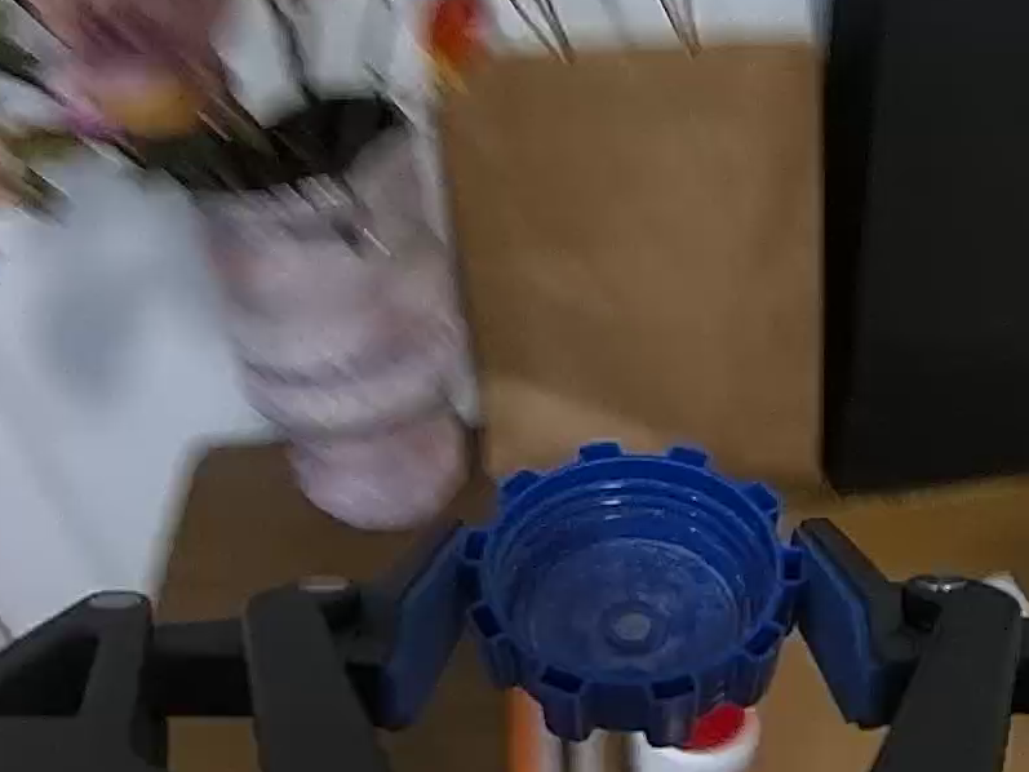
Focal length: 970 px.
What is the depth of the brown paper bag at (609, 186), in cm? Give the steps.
Physical span ≈ 20.7 cm
Opposite edges: (448, 185), (818, 188)
Apparent span = √((818 − 448)² + (188 − 185)²) = 370 px
Depth = focal length × physical span / apparent span = 970 × 20.7 / 370 = 54.3 cm
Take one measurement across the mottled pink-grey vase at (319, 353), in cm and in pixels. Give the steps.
Physical span ≈ 12.7 cm
Opposite edges: (243, 376), (458, 311)
Apparent span = √((458 − 243)² + (376 − 311)²) = 225 px
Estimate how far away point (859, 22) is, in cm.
45.9
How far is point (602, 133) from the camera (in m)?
0.51
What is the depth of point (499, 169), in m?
0.53
